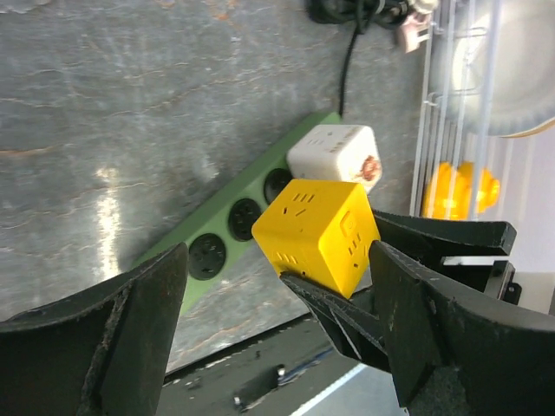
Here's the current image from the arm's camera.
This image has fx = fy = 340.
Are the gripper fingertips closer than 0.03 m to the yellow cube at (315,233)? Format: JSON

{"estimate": false}

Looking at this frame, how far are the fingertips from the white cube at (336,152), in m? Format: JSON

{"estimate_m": 0.14}

